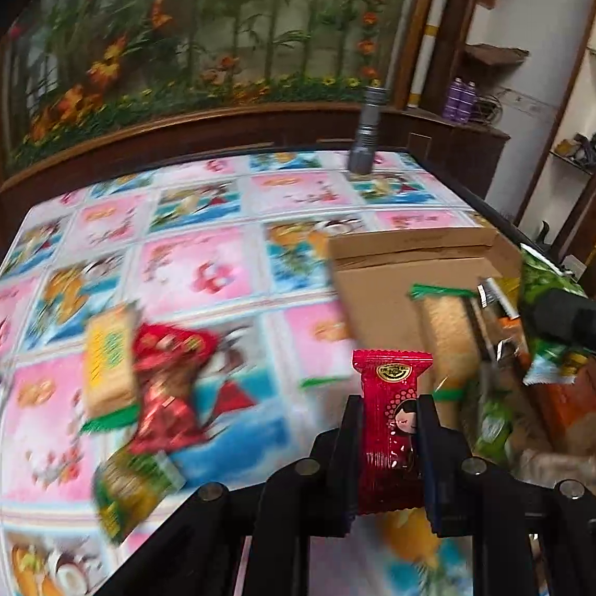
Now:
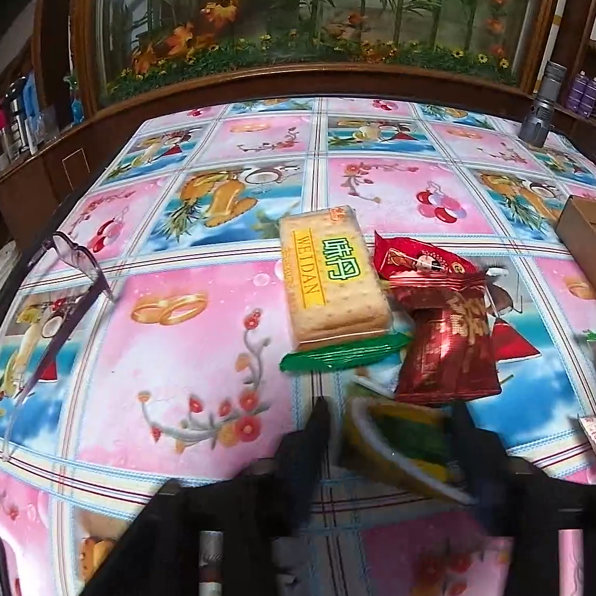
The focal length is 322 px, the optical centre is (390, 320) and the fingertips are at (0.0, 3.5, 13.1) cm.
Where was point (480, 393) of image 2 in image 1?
[189, 444]
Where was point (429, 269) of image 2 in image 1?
[164, 349]
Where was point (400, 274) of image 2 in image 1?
[147, 356]
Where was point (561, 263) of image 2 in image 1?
[318, 308]
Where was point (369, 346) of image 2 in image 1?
[127, 412]
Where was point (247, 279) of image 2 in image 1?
[75, 367]
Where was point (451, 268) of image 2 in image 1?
[182, 345]
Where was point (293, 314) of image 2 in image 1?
[88, 395]
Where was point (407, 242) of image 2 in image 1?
[157, 327]
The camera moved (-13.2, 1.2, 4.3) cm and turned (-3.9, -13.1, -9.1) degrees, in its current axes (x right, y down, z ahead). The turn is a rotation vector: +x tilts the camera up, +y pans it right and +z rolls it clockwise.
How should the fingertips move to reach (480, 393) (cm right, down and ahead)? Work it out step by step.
Match in image 1: (189, 444)
Lens distortion: too large to triangulate
Depth: about 14.1 cm
Right of the camera: about 4.1 cm
Down from the camera: about 3.4 cm
Offset = (right, down, depth) - fingertips = (4.1, 3.4, 14.1) - (0.0, 3.5, 13.1) = (4.1, -0.1, 1.0) cm
Between the fingers? maybe
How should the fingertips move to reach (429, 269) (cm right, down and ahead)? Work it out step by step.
Match in image 1: (164, 349)
Lens distortion: too large to triangulate
Depth: about 17.3 cm
Right of the camera = (x - centre x) * depth / focal length = (429 - 390) * 17.3 / 322 = 2.1 cm
Down from the camera = (y - centre y) * depth / focal length = (269 - 320) * 17.3 / 322 = -2.7 cm
Offset = (right, down, depth) - fingertips = (2.1, -2.7, 17.3) - (0.0, 3.5, 13.1) = (2.1, -6.2, 4.2) cm
Between the fingers? no
